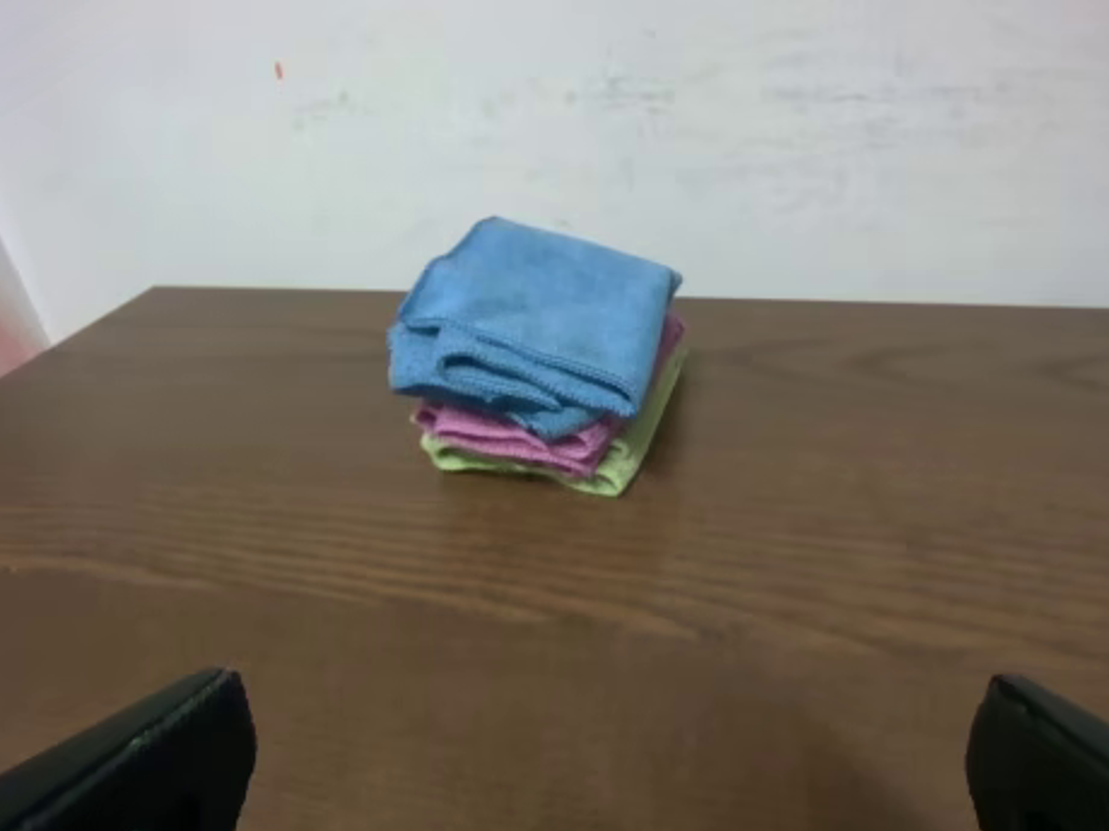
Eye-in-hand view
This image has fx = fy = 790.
Prompt: Does the width of the blue cloth @ column 526, row 333 fall short of 6 centimetres? Answer yes or no.
Response: No

Prompt: Using the wrist camera's axes, express the position of the green cloth @ column 628, row 449 relative to the blue cloth @ column 526, row 333 as left/right, up/down and forward/back distances. Report lengths in cm. A rough figure will do.
Response: right: 5, down: 6 and forward: 3

